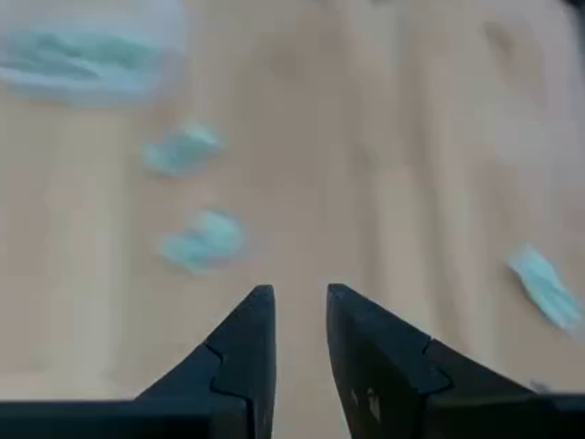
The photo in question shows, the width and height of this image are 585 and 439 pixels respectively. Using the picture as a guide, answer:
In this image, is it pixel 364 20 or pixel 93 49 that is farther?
pixel 364 20

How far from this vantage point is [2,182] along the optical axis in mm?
313

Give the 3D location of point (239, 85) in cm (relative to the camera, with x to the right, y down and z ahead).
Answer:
(-4.5, -11.1, 37.0)

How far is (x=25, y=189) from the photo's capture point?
0.315 meters

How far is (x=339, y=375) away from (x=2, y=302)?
28.9 cm

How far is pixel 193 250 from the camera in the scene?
32.4cm

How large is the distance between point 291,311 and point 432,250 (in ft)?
0.405

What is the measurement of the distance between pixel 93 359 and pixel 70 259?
0.072 meters

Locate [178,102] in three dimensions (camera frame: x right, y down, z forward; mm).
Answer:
(-92, -94, 356)

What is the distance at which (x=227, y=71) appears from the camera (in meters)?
0.371

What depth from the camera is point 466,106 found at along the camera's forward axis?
15.98 inches

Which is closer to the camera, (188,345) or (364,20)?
(188,345)

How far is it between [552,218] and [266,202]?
241 millimetres

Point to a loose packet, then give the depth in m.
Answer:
(203, 238), 0.329 m

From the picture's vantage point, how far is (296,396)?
0.314 m

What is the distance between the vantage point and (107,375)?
293 mm

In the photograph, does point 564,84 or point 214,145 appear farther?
point 564,84

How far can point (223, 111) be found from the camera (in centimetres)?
36.1
